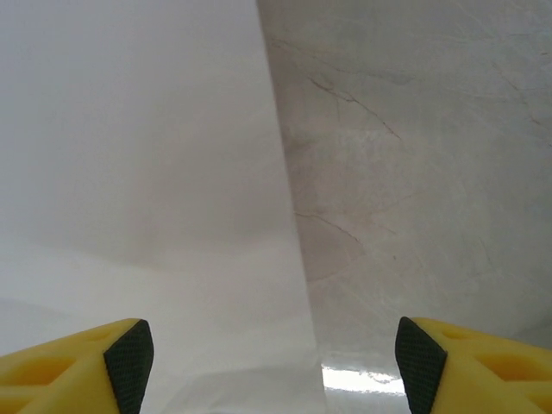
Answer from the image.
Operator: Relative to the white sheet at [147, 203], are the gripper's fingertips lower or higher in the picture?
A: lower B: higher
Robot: A
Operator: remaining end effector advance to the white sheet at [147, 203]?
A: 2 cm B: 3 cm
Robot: B
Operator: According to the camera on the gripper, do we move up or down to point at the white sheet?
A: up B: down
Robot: A
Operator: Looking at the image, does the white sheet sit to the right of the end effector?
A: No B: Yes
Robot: A
